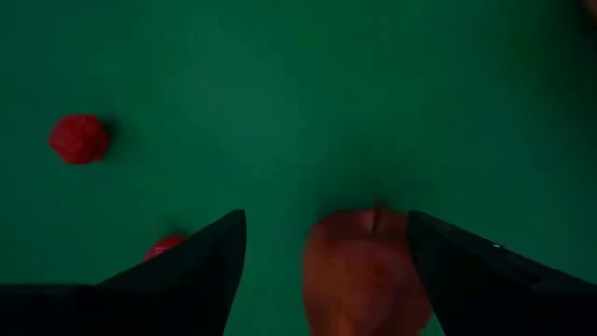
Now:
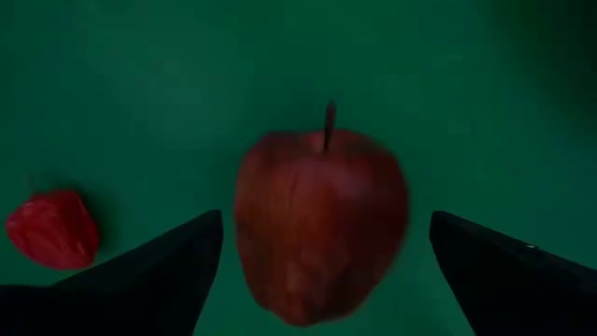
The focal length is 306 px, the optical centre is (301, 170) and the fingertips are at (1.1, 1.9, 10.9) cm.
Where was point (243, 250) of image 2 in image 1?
[308, 307]
